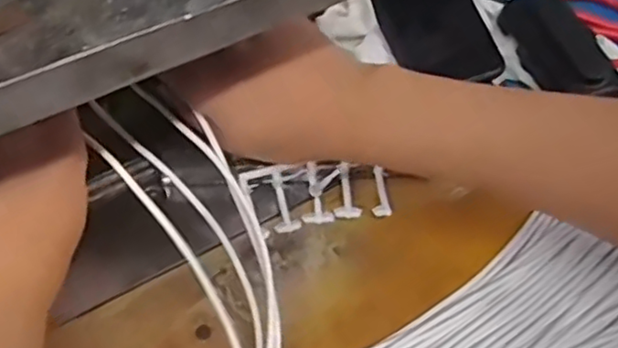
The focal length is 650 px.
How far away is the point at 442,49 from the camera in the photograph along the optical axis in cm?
73.9

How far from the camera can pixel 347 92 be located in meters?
0.36

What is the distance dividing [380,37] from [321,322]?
0.686ft

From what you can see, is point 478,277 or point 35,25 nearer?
point 35,25

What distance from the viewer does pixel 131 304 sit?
35.1cm

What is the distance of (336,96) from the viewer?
1.185 feet

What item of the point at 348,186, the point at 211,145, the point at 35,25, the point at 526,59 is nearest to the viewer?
the point at 35,25

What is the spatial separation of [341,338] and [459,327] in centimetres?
6.5

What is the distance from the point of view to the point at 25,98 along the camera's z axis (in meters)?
0.23

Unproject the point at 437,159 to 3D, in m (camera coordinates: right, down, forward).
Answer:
(0.068, -0.007, 0.346)

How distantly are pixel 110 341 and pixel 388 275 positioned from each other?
0.523 feet

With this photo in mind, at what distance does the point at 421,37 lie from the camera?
73.6cm

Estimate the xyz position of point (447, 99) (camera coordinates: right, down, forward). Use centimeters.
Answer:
(7.2, -3.9, 34.1)

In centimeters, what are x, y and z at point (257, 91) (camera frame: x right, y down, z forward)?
(-2.9, -4.7, 36.6)

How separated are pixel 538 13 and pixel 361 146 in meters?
0.20

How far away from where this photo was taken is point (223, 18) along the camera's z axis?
257 mm

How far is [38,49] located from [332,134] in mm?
176

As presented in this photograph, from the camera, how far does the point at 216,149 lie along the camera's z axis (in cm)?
36.2

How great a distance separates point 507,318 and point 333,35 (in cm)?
22.6

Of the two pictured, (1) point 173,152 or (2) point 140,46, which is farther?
(1) point 173,152

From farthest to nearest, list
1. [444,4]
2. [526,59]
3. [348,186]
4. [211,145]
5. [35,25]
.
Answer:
[444,4], [526,59], [348,186], [211,145], [35,25]

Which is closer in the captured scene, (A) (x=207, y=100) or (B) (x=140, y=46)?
(B) (x=140, y=46)

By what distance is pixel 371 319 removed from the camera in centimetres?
36.4
